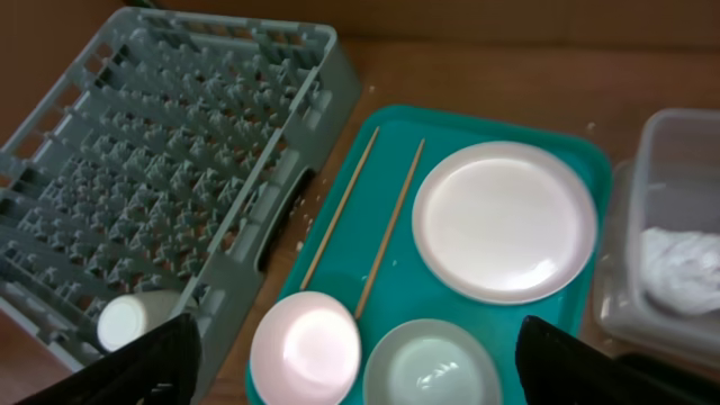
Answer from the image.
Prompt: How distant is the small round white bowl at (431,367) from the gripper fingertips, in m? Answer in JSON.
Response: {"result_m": 0.31}

